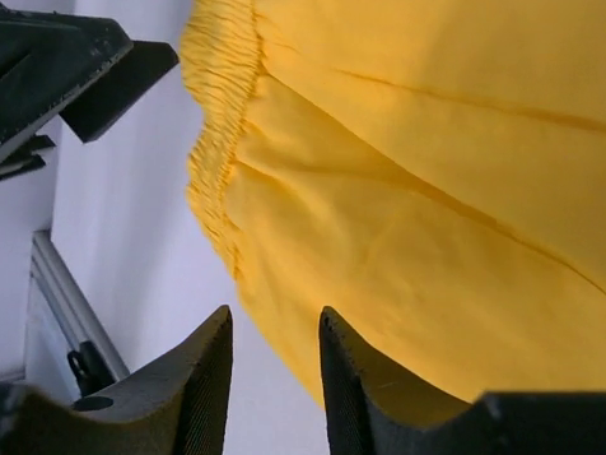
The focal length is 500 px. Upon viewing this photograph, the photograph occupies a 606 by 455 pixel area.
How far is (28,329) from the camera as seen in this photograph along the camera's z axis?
0.732m

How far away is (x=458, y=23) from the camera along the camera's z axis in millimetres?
207

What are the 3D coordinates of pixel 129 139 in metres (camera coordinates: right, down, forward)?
(-0.161, -0.081, 0.454)

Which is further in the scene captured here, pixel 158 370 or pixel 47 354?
pixel 47 354

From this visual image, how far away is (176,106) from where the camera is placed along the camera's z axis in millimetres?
392

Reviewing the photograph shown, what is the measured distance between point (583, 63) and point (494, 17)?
0.039 m

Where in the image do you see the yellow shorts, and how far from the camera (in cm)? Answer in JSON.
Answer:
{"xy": [438, 133], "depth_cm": 21.3}

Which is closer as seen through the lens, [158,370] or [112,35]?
[158,370]

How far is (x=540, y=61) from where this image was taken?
0.616 feet

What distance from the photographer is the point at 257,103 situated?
299 millimetres

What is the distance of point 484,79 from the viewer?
0.204 metres

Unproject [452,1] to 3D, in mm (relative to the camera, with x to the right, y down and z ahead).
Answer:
(61, -92, 208)

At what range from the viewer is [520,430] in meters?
0.035

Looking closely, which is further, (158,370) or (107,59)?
(107,59)

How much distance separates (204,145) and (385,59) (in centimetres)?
15.1

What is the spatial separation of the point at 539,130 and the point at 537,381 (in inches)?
3.67

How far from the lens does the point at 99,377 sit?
505mm

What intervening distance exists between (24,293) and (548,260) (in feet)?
2.435
